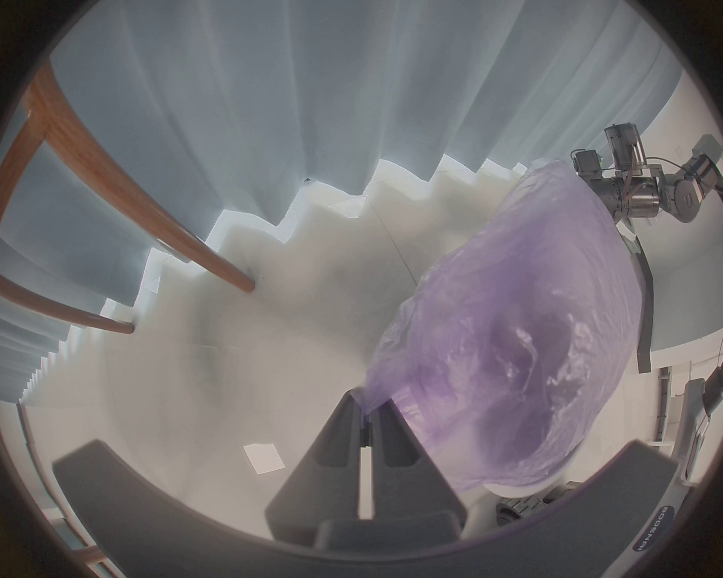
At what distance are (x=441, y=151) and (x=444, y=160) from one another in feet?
0.78

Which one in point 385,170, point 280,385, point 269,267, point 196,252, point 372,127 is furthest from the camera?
point 385,170

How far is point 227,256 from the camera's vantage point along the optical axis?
38.3 centimetres

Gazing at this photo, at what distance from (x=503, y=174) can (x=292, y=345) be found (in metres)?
0.88

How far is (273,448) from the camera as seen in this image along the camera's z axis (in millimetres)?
273

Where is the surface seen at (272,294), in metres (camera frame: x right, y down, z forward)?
(-0.175, 0.010, 0.366)

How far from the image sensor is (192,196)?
28.1 centimetres

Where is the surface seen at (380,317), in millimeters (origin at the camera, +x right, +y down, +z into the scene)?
(38, 55, 367)

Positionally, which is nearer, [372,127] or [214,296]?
[372,127]

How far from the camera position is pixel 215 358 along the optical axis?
0.32 meters

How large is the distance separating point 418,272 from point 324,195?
294mm

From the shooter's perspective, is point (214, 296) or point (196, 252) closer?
point (196, 252)

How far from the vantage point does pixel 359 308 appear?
1.215 feet

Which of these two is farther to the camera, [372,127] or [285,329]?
[285,329]

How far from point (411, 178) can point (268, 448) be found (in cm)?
71.1

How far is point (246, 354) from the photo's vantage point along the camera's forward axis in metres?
0.33

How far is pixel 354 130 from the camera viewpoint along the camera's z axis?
0.26 m

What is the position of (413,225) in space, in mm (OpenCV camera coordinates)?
(125, -150, 442)

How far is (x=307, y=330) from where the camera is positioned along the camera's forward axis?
0.35 m

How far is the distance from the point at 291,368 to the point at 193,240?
257mm

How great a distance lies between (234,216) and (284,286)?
23.9 cm

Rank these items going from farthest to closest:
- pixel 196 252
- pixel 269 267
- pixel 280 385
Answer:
pixel 269 267, pixel 280 385, pixel 196 252

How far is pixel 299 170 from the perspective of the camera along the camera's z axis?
1.201 feet
